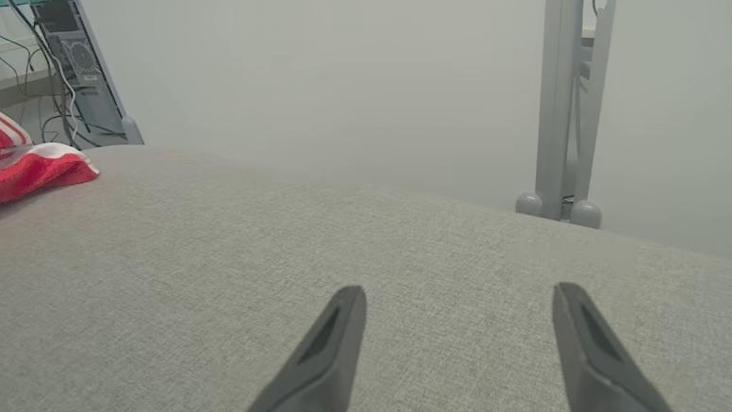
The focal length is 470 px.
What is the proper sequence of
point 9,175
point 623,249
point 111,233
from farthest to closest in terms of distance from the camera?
1. point 9,175
2. point 111,233
3. point 623,249

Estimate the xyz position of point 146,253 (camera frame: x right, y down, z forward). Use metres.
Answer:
(-0.140, 0.032, 0.328)

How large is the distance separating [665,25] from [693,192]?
18.7 centimetres

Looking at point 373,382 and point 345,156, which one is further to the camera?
point 345,156

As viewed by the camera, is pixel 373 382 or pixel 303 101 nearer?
pixel 373 382

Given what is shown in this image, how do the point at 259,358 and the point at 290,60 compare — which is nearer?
the point at 259,358

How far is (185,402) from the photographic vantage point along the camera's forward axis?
0.668ft

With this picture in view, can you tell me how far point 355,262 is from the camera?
0.938ft

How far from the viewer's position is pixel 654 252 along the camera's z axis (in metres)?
0.270

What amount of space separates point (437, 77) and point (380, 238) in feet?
1.229

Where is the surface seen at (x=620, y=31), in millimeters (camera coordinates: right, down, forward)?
(267, -186, 471)

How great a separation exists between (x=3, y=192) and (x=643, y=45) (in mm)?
601

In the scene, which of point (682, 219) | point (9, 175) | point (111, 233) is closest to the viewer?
point (111, 233)

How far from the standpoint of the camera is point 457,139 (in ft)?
2.122

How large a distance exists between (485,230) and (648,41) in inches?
12.47

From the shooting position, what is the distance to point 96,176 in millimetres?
486

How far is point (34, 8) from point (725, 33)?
170.9 cm

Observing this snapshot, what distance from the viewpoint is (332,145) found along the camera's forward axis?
805 millimetres

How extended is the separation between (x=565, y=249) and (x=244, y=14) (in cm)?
67.3

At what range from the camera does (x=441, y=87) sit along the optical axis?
2.058ft

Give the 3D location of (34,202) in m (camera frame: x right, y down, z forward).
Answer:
(-0.275, -0.001, 0.441)

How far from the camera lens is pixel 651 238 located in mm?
532

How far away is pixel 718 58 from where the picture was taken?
1.376 ft
